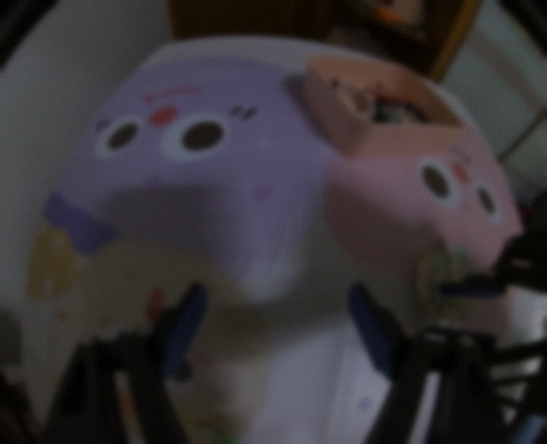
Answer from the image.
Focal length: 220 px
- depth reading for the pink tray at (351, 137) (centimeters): 16.5
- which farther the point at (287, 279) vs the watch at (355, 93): watch at (355, 93)
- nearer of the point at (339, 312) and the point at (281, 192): point at (339, 312)
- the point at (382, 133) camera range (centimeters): 15.6
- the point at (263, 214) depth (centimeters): 15.8
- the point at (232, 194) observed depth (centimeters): 16.4
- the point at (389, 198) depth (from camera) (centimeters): 17.3
